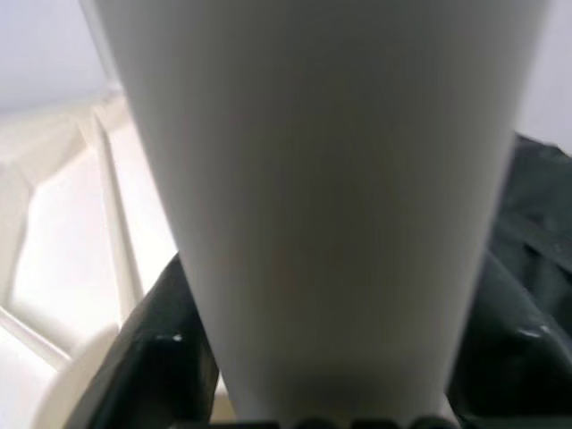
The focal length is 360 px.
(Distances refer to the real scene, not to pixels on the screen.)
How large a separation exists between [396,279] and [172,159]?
0.140 ft

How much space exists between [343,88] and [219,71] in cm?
1.7

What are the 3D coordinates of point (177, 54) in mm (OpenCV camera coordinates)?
(-16, -22, 52)

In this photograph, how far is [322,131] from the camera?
1.98 inches

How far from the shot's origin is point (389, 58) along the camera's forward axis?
0.05 metres

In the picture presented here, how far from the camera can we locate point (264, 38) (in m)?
0.05

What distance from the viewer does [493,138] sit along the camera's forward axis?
0.06m

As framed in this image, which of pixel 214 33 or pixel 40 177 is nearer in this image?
pixel 214 33

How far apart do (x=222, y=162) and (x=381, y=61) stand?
0.03 m

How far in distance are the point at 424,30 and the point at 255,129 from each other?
0.03m

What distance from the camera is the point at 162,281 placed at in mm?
72

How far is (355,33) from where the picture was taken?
4.6cm

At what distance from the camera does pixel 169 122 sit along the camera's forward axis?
0.06 m

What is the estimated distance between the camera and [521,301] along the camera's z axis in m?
0.07

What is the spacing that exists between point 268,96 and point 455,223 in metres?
0.04

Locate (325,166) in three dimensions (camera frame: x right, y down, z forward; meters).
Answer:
(0.006, -0.006, 0.052)

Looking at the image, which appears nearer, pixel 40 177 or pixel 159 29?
pixel 159 29

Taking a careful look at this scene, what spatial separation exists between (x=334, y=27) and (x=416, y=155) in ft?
0.07

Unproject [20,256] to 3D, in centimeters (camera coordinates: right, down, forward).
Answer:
(-17.7, 3.1, 23.9)

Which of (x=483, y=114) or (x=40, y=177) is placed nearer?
(x=483, y=114)

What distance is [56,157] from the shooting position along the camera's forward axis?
13.69 inches
